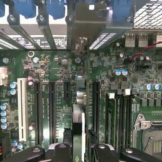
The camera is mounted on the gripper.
How far is the motherboard located at 60,68 from where the picture was taken? A rough figure will do. Answer in a sentence.
Answer: From the viewpoint of this photo, the motherboard located at 60,68 is 9 inches away.
Tell me the distance between the camera and the empty processor socket located at 159,139. A rough figure will do. Answer in a sentence.
Answer: The empty processor socket located at 159,139 sits 9 inches from the camera.
Given 9.4 inches, is the gpu located at 78,124 nearer the camera than that?
Answer: yep
Please verify whether the lens is less than 21 inches from pixel 106,134.
Answer: yep
How far does the camera sit from pixel 27,65? A rough figure will do. Answer in a sentence.
Answer: The camera's distance to pixel 27,65 comes out to 8 inches.
please estimate depth for pixel 43,33
A rough figure will do. Answer in a sentence.
Answer: From where the picture was taken, pixel 43,33 is about 5 inches away.
